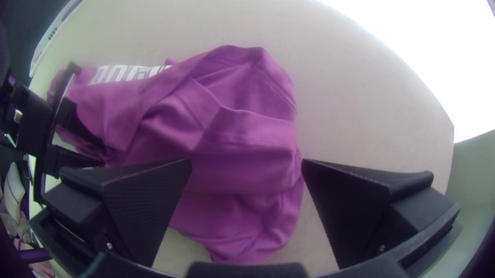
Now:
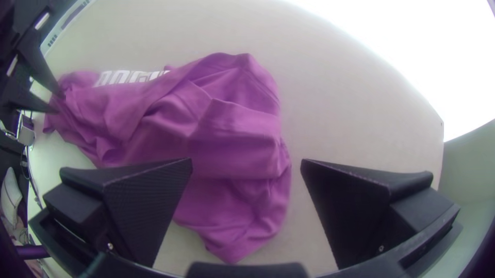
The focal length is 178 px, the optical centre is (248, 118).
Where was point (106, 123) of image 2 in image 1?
[102, 128]
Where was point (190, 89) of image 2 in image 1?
[194, 90]
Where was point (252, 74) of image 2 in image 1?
[266, 73]
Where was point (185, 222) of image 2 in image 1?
[190, 234]
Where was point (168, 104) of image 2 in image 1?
[168, 107]
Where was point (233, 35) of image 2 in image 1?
[242, 26]
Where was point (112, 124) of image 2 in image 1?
[108, 129]
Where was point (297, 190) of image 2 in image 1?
[309, 199]
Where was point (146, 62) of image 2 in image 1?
[146, 55]
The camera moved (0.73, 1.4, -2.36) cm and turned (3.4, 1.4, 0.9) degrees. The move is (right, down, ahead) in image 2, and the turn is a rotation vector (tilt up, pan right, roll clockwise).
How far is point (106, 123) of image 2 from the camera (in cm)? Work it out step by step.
In image 1: (102, 128)
Lens distortion: too large to triangulate
Depth by eye ≈ 17.2 cm
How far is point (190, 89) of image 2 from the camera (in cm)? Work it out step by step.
In image 1: (194, 90)
Lens distortion: small
Without the rotation = (194, 90) rotated by (-3.4, -1.4, -0.9) degrees = (189, 101)
Parallax in y = 101 - 89 = 12 px
Pixels from centre = 101 - 118 = -17 px
Depth = (focal length × move down - pixels from centre × move ahead) / parallax = (178 × 1.4 - (-17) × (-2.36)) / 12 = (249.2 - 40.12) / 12 = 209.08 / 12 = 17.4 cm
